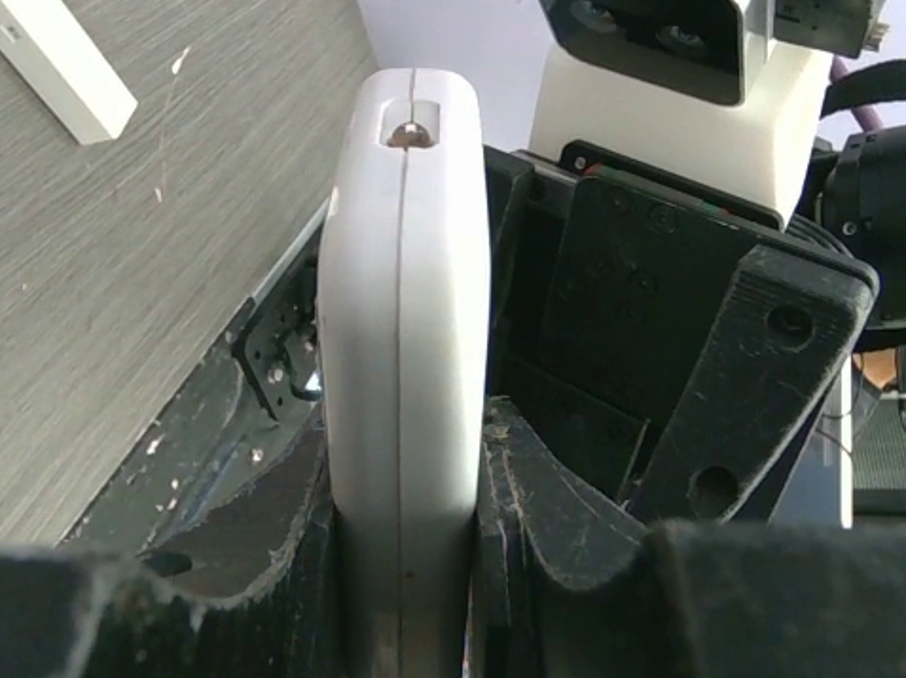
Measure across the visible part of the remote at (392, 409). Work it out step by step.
Physical span ≈ 1.6 cm
Endpoints: (325, 409), (484, 409)
Span in the image = 484 - 325 = 159 px
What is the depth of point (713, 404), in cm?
14.9
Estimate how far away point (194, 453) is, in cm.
48.1
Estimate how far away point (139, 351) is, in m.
0.447
